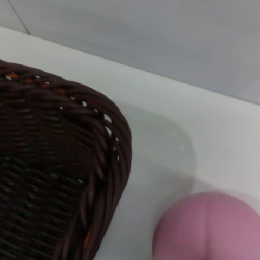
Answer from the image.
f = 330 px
farther one between the peach at 212,229 and the point at 56,14: the point at 56,14
depth reading for the point at 13,127: 0.229 metres
the point at 233,28 range from camera: 0.201 metres
the point at 227,201 camera depth: 0.222 metres
the point at 63,77 depth estimate: 0.306 metres
3D dist the point at 63,77 to the peach at 212,229: 0.186 metres
measured depth of the point at 235,170: 0.237 metres
